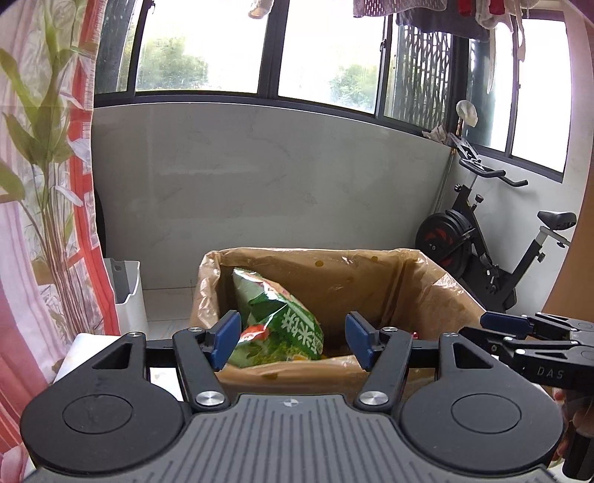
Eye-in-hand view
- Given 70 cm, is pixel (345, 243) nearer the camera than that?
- no
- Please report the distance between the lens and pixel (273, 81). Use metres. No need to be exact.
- around 1.30 m
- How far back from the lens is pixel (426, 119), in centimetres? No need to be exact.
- around 176 cm
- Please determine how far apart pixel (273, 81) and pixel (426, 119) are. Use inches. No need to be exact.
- around 47 in
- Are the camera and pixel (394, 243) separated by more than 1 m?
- yes
